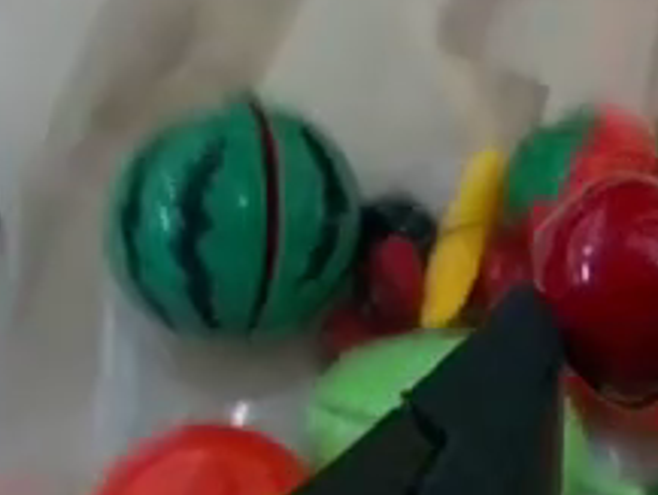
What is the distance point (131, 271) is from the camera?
0.807 feet

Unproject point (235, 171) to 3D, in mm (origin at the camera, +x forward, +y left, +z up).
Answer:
(240, 21, 18)

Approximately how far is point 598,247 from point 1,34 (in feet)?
0.891

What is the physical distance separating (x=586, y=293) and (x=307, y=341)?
7.69 inches

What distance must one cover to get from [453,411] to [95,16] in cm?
28.0

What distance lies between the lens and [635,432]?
0.250 m

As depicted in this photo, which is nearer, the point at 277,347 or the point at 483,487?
the point at 483,487

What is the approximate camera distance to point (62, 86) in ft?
1.044

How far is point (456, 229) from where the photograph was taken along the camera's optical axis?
26.9 centimetres

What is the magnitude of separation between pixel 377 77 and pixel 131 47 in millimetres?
77

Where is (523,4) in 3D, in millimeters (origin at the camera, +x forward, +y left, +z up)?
(333, -68, 85)

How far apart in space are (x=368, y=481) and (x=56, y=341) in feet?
0.767

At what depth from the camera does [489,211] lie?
273 mm

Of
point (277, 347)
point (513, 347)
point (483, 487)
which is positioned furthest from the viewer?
point (277, 347)

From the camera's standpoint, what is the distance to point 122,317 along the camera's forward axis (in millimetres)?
290

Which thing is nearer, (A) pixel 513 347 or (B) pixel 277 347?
(A) pixel 513 347

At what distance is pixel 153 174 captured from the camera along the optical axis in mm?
243

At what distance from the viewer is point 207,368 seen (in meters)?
0.284

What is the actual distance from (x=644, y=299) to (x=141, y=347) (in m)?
0.212

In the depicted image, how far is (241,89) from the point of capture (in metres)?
0.318

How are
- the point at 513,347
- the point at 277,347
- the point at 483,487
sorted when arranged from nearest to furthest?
the point at 483,487
the point at 513,347
the point at 277,347

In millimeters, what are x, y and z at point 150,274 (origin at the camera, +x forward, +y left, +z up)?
(243, 39, -6)
